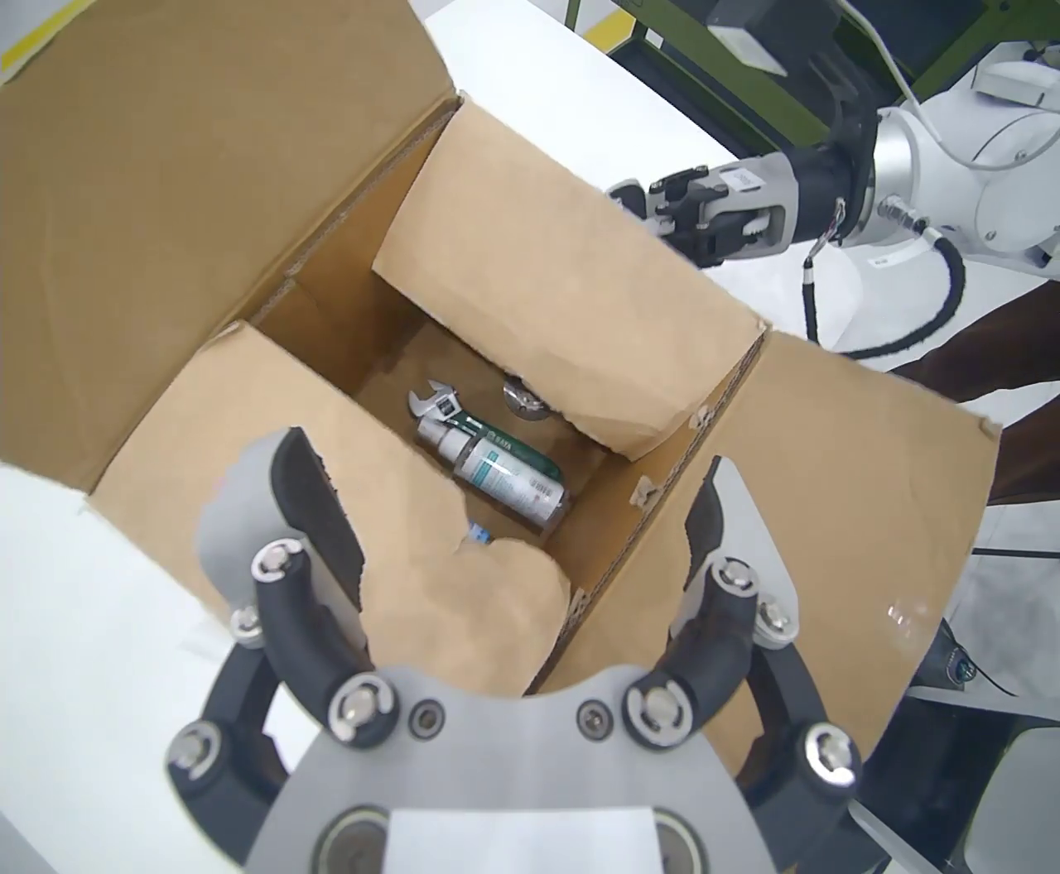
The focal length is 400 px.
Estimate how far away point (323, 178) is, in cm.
20.5
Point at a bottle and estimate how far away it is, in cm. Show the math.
Position in the image: (507, 481)
Opposite edges: (419, 423), (560, 512)
Apparent span = √((560 - 419)² + (512 - 423)²) = 167 px
Physical span ≈ 13.6 cm
Distance from the camera = focal length · physical span / apparent span = 400 · 13.6 / 167 = 32.6 cm
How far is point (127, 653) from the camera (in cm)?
31.4
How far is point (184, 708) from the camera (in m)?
0.312
